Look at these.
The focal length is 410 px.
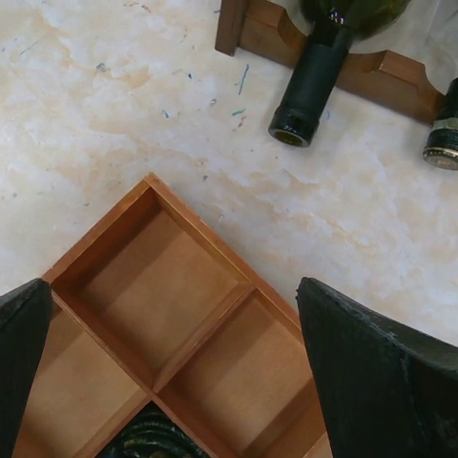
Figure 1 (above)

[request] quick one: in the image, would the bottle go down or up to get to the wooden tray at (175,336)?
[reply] down
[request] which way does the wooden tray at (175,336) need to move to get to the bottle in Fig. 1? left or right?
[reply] right
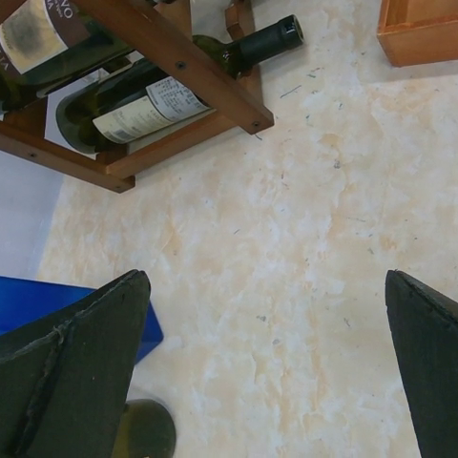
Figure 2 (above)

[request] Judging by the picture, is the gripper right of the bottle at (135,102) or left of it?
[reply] right
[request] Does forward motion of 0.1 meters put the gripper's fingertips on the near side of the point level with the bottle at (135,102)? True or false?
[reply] True
